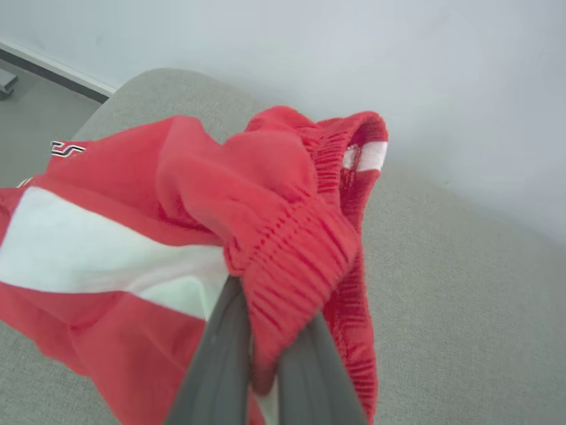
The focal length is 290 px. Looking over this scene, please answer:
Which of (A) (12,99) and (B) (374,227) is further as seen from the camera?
(A) (12,99)

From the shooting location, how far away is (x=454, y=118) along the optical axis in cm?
50.7

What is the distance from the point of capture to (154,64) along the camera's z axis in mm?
511

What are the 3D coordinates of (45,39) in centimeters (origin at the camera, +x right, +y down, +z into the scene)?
(-45.0, -33.0, 50.2)

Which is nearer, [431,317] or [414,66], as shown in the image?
[431,317]

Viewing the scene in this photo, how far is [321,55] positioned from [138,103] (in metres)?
0.283

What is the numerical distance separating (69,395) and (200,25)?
0.505m

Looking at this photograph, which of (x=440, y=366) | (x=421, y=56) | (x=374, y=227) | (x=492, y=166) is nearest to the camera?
(x=440, y=366)

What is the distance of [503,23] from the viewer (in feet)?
1.268

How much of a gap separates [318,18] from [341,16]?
31mm

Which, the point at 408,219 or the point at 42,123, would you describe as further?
the point at 42,123

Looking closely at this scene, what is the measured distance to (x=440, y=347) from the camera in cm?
31.6

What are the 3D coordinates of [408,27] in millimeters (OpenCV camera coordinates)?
(171, -254, 409)

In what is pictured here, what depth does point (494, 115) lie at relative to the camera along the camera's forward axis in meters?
0.490

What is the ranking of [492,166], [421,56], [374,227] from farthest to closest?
[492,166] → [421,56] → [374,227]

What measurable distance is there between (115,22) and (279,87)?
294 mm

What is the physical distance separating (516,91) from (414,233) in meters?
0.286

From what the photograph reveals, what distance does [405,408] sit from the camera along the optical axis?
27.5cm

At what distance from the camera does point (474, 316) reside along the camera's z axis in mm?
352

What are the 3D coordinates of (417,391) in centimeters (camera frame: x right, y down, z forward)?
(13.5, 18.1, 28.5)

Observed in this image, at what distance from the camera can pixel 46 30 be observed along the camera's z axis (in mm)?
486

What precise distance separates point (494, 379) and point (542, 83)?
0.419m

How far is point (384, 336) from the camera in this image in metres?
0.300
